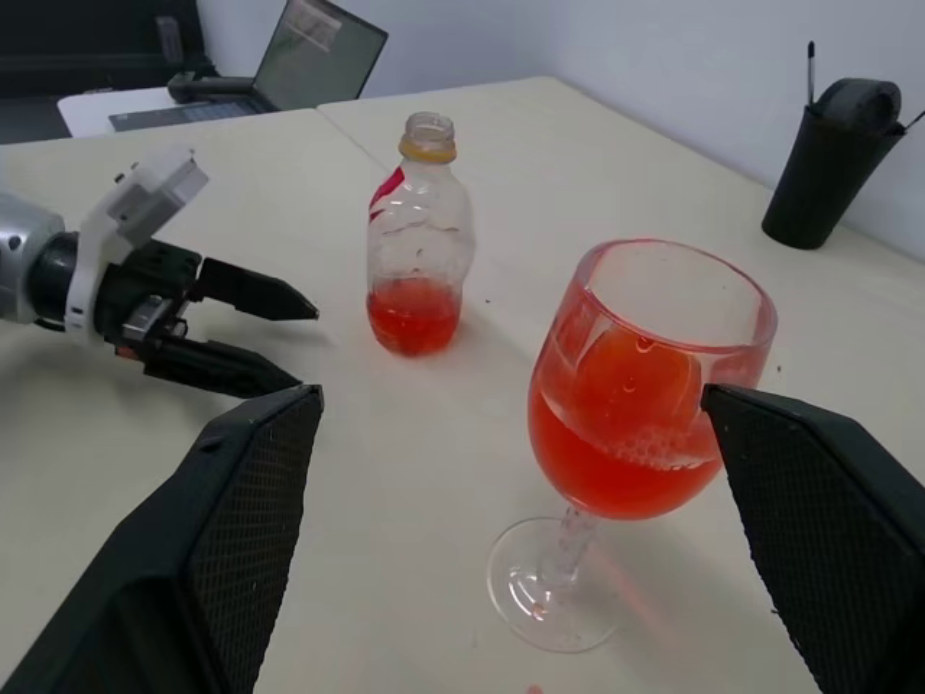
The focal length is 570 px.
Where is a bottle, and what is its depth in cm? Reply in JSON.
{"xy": [419, 239], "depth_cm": 31.5}
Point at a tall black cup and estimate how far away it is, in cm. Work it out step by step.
Location: (833, 159)
Endpoints: (807, 248), (852, 128)
Span in the image = sqrt((852 - 807)**2 + (248 - 128)**2) = 128 px
True span ~ 11.6 cm
Depth = focal length * true span / span in the image = 570 * 11.6 / 128 = 51.7 cm
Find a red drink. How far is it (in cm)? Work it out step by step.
Location: (412, 311)
Endpoints: (369, 316), (458, 316)
Span in the image = 458 - 369 = 89 px
True span ~ 5.7 cm
Depth = focal length * true span / span in the image = 570 * 5.7 / 89 = 36.5 cm
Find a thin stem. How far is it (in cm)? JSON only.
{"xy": [560, 560], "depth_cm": 27.5}
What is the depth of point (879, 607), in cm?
6.2
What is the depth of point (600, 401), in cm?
16.2
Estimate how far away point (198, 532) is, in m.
0.060
